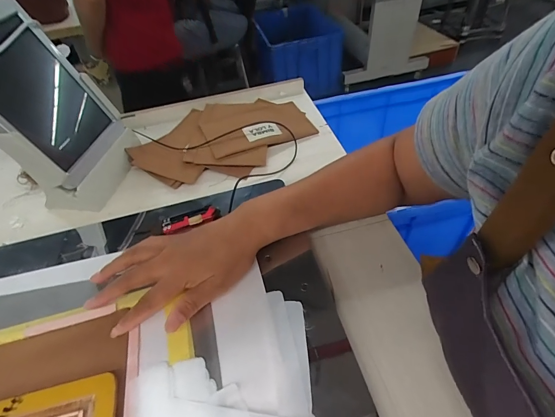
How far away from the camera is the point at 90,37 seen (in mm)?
984

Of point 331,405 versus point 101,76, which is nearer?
point 331,405

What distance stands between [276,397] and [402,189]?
0.268 metres

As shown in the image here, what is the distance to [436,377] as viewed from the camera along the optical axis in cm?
28.5

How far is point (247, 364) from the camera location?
0.290 metres

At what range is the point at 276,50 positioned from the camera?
6.417 feet

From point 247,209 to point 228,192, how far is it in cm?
9.6

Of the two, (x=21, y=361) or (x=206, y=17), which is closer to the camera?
(x=21, y=361)

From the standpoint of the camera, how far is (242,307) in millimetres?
329

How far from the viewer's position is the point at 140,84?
117.6 cm

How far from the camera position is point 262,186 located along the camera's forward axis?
452 mm

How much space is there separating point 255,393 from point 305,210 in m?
0.184

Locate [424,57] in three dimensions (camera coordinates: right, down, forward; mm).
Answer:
(1007, -1034, 2224)

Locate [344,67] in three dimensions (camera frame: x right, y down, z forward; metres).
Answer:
(0.436, -0.918, 2.115)

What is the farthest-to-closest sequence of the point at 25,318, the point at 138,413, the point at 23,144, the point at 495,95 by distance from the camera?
1. the point at 23,144
2. the point at 25,318
3. the point at 138,413
4. the point at 495,95

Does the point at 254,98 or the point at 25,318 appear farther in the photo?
the point at 254,98

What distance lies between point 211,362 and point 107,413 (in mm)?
88

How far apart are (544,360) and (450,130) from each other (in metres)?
0.183

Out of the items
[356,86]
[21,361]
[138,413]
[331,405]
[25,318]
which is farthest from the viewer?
[356,86]

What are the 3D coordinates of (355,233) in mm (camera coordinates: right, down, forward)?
(97, 32, 406)

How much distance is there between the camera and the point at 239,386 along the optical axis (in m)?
0.280

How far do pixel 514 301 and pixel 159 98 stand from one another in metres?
1.290

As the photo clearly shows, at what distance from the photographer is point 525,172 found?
19.2cm
